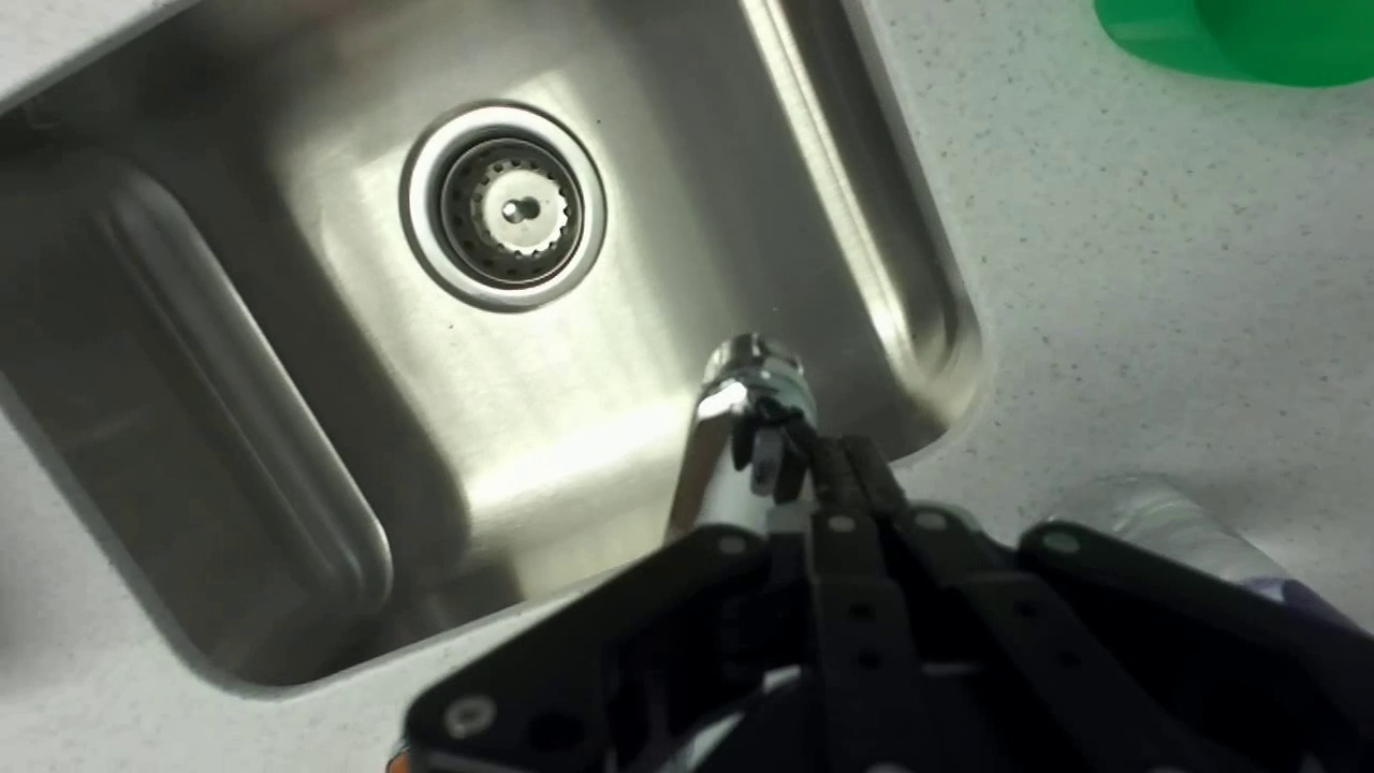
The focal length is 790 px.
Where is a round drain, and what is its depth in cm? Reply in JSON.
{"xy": [502, 197], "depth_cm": 46.3}
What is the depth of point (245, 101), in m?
0.428
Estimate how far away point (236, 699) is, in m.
0.368
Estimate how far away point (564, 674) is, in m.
0.093
